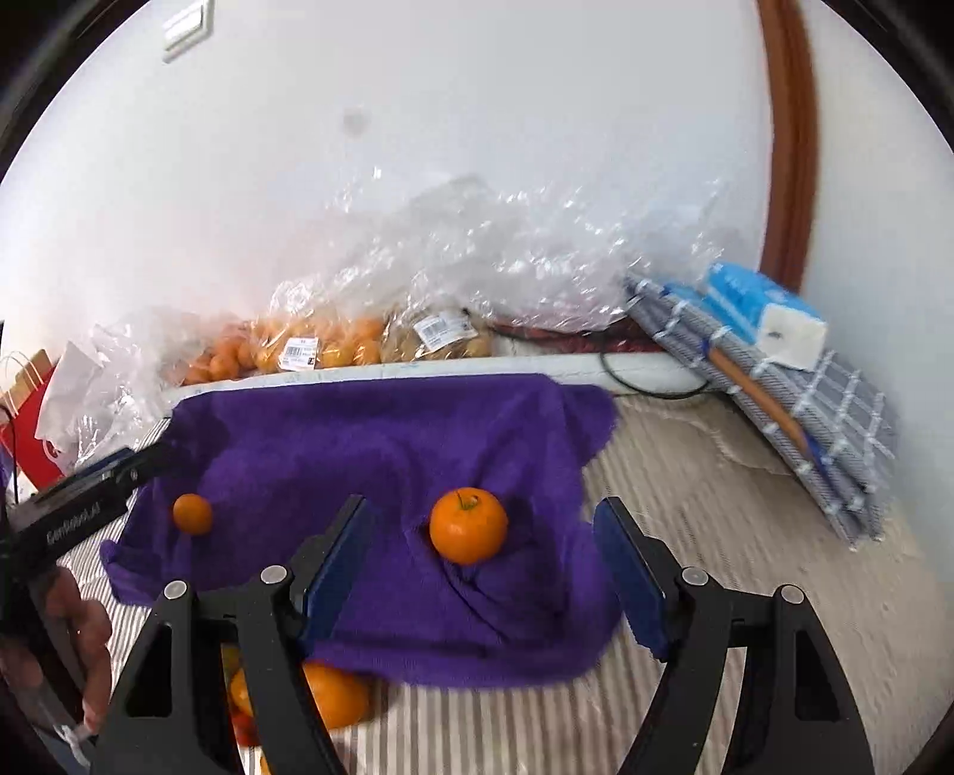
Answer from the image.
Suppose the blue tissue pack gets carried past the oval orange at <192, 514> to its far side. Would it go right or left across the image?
left
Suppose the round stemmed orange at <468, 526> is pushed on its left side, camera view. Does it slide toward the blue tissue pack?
yes
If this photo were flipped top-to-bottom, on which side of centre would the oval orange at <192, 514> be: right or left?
left
